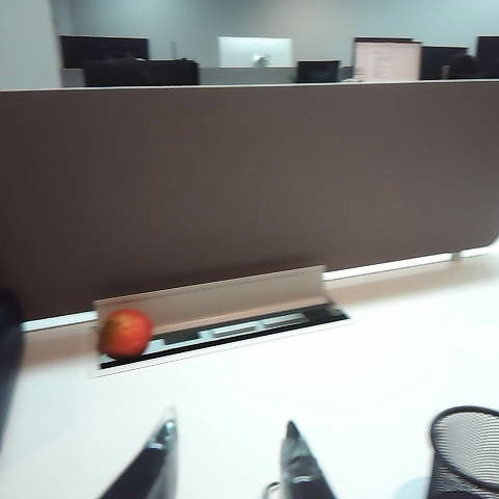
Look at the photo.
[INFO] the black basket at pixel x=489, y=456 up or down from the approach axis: Down
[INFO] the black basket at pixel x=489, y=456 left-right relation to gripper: Right
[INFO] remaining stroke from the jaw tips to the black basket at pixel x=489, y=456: 202 millimeters
